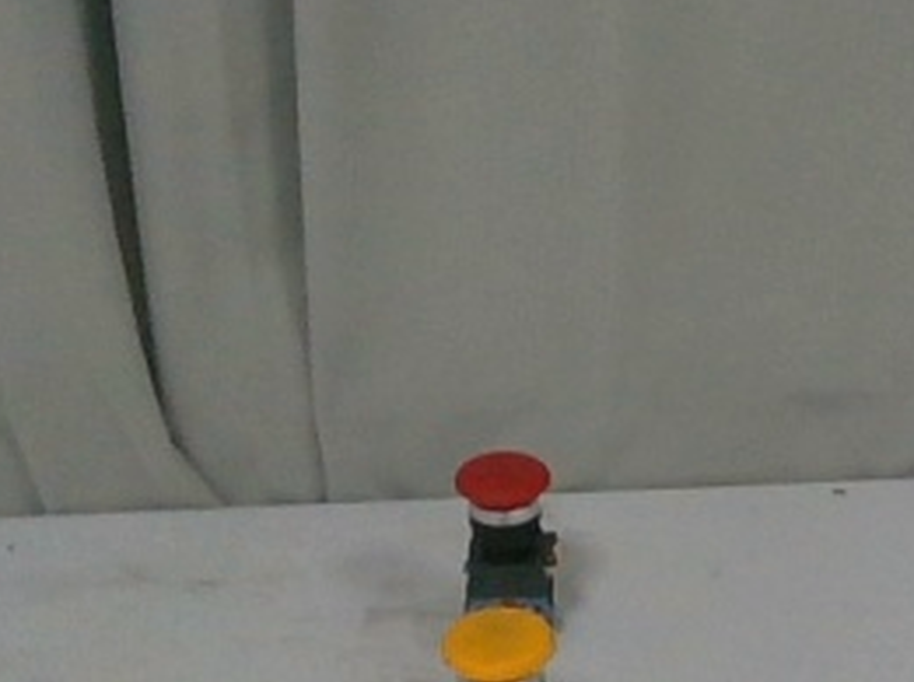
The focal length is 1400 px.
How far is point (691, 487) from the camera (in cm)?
68.2
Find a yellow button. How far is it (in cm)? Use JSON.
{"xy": [495, 648], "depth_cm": 45.2}
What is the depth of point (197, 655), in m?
0.58
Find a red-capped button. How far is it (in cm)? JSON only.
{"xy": [506, 480], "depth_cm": 55.1}
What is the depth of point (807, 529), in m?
0.65
